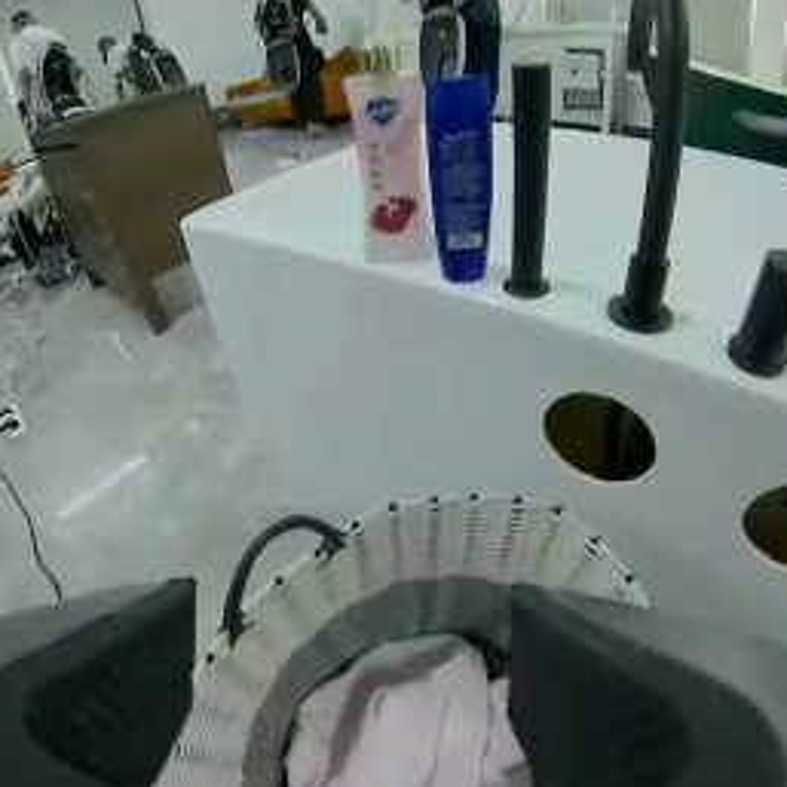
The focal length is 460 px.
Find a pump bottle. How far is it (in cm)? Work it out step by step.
Pixel: (396, 173)
Edge pixels: (382, 73), (393, 263)
Apparent size = sqrt((393 - 382)^2 + (263 - 73)^2) = 190 px
True size: about 18.8 cm
Depth = focal length * true size / apparent size = 460 * 18.8 / 190 = 45.5 cm
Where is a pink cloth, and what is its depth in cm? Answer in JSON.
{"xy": [408, 779], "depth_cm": 38.8}
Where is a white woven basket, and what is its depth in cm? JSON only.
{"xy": [206, 760], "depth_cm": 35.1}
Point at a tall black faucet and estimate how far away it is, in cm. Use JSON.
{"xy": [662, 163], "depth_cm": 29.1}
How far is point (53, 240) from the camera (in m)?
2.135
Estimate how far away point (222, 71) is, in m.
5.516
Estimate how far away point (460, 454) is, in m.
0.564
